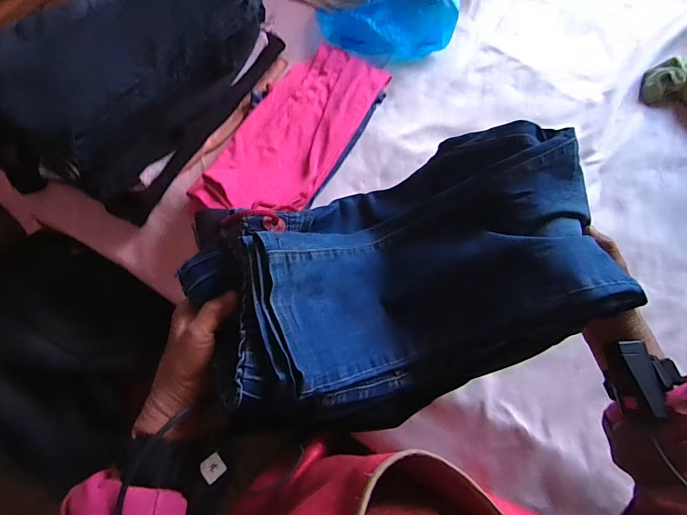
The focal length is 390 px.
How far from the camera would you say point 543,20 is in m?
0.857

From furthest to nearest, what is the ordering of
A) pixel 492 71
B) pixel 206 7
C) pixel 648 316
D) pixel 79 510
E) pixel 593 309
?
pixel 492 71 → pixel 648 316 → pixel 206 7 → pixel 593 309 → pixel 79 510

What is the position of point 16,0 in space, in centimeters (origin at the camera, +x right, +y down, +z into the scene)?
(-57.2, -44.8, 68.4)

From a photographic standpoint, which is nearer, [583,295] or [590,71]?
[583,295]

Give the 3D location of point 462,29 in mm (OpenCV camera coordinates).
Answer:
(256, -492, 845)

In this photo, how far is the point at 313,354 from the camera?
1.079ft

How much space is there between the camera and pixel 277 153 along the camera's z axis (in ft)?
2.233

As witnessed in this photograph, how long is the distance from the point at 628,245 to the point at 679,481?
1.595ft

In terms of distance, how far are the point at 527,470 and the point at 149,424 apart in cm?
53.9

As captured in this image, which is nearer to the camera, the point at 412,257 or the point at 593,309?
the point at 593,309

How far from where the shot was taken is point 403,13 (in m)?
0.753

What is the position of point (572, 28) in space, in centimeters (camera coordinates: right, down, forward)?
(49.5, -49.5, 84.6)

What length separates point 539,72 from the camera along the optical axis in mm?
838

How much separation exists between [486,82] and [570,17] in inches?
10.77

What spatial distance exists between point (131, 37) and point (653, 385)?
2.601ft

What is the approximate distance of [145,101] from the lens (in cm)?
59.3

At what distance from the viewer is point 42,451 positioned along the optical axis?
0.676 metres

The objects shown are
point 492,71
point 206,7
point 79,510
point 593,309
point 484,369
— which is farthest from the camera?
point 492,71

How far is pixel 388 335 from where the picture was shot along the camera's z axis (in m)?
0.409

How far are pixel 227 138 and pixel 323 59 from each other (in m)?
0.249

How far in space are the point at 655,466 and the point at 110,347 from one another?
0.812 meters

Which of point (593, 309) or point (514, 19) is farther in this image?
point (514, 19)

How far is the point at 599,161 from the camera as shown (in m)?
0.756
